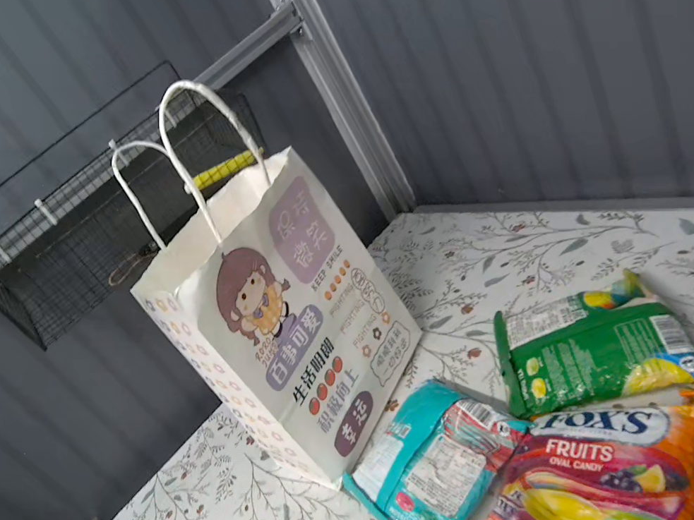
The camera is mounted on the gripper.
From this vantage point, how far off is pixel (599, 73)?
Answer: I'd estimate 58.6 centimeters.
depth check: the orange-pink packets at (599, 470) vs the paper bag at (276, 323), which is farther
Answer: Probably the paper bag.
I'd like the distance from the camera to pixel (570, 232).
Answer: Depth: 62.7 centimeters.
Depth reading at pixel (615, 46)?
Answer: I'd say 55.6 centimeters.
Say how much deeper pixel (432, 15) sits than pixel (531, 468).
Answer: It's 28.6 centimeters deeper.
